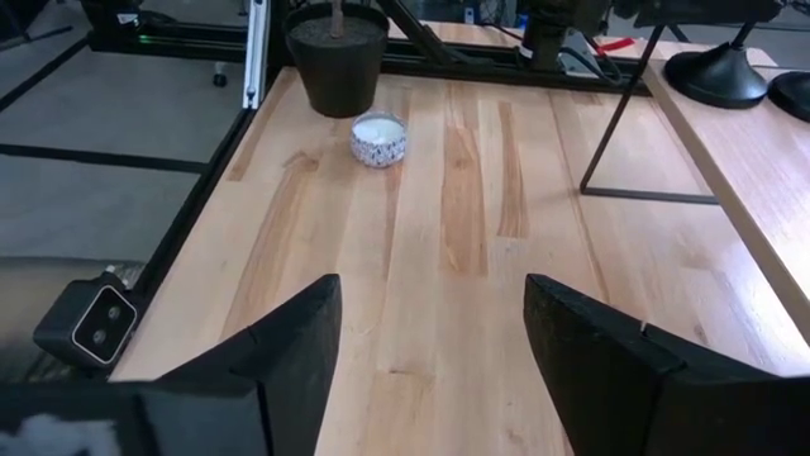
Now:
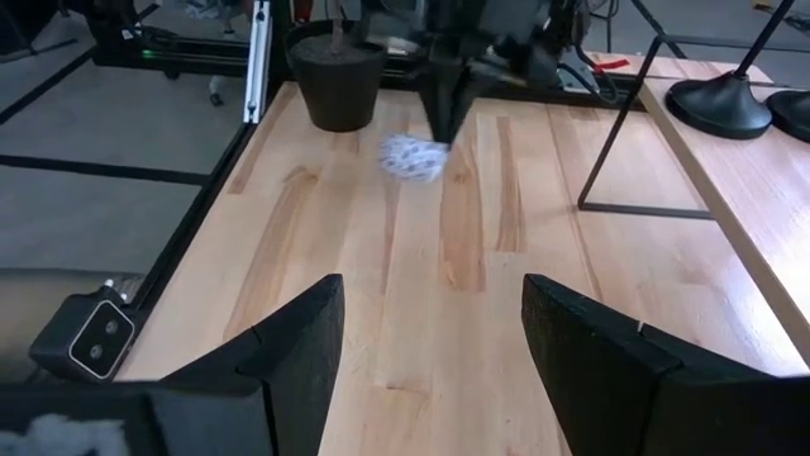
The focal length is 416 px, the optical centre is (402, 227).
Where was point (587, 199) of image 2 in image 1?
[590, 184]
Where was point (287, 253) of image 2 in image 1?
[289, 239]
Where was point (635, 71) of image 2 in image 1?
[639, 55]
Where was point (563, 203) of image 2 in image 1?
[565, 187]
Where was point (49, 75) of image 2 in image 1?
[45, 62]
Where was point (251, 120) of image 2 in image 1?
[250, 106]
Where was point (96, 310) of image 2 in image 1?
[98, 296]
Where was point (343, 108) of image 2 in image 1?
[343, 93]
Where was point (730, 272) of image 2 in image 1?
[732, 256]
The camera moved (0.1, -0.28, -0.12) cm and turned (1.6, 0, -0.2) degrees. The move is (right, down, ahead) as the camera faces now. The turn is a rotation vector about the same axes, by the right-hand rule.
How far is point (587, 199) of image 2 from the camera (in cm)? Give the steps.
Match in image 1: (590, 184)
Lens distortion: small
Corrected for the turn = (590, 184) rotated by (-1.6, 0, 0.2) degrees = (590, 196)
Disparity in x = 590 - 587 = 3 px, too small to triangulate
Depth by eye ~ 44.9 cm
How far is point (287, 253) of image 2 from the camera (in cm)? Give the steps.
Match in image 1: (289, 239)
Lens distortion: small
Corrected for the turn = (289, 239) rotated by (-1.6, 0, 0.2) degrees = (289, 250)
Disparity in y = 250 - 253 = -3 px, too small to triangulate
Depth by eye ~ 38.0 cm
